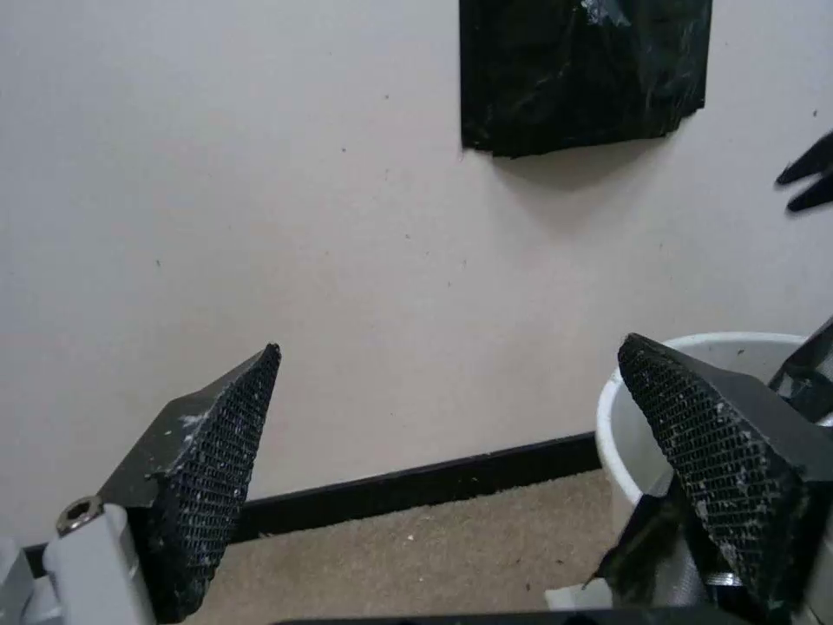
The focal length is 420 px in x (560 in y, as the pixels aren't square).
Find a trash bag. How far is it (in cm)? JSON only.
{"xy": [560, 75], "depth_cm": 49.6}
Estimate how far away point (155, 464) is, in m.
0.08
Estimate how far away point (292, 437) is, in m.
0.64
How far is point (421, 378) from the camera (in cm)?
62.9
